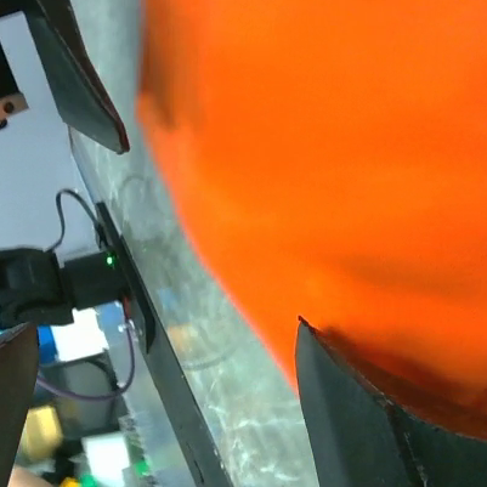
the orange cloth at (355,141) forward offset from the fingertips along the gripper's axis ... 34 millimetres
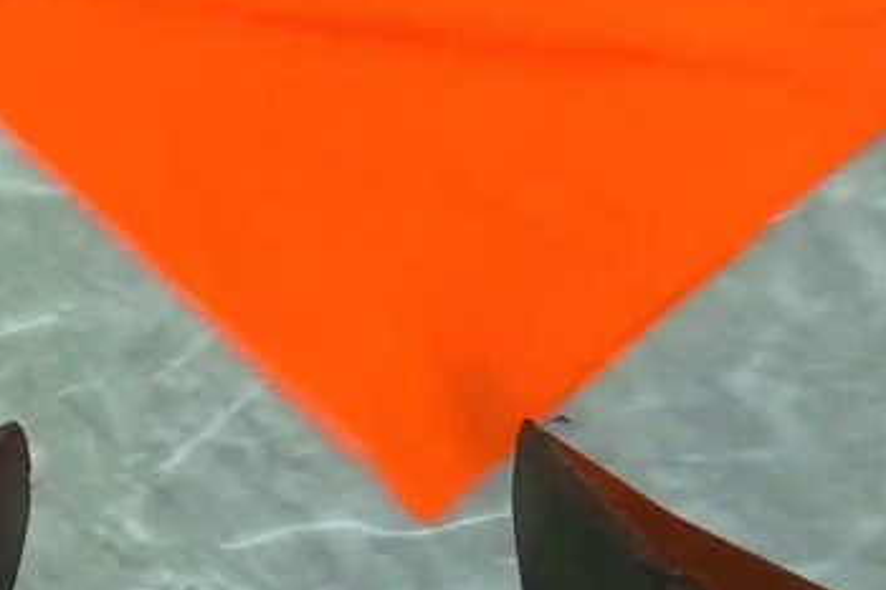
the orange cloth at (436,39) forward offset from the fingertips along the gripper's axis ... 160 millimetres
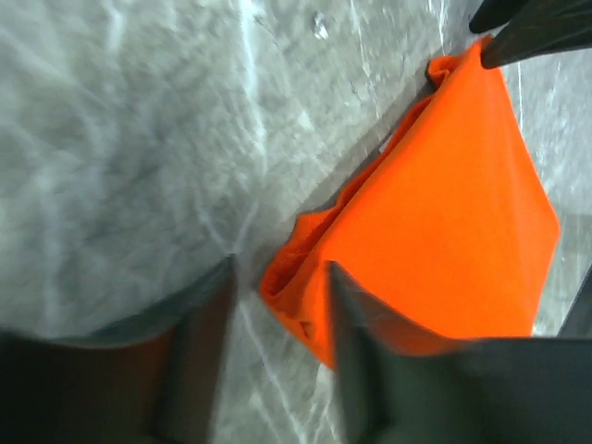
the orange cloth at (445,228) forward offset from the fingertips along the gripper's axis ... 53 millimetres
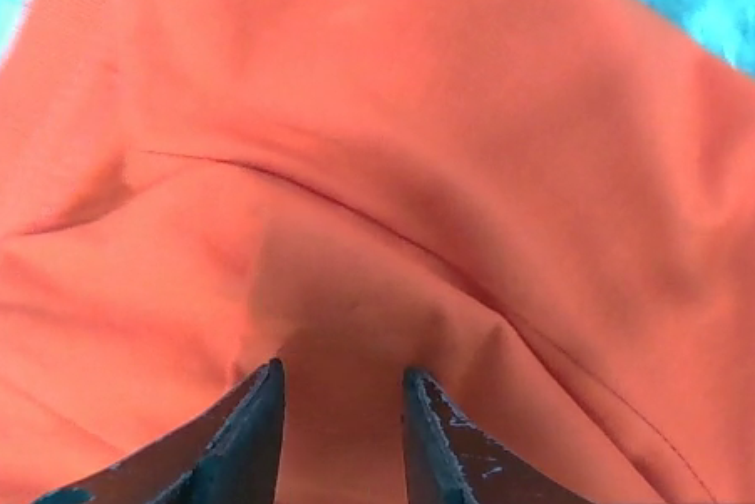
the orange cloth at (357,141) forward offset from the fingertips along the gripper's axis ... 40 millimetres
